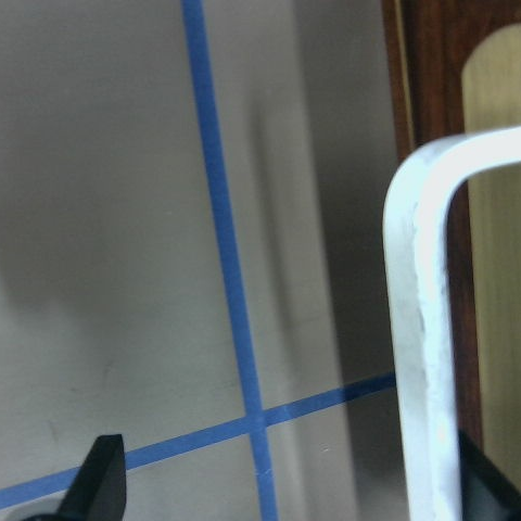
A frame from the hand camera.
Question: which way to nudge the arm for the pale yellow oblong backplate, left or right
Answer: My answer: right.

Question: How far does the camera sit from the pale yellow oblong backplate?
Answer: I'd estimate 13.6 cm.

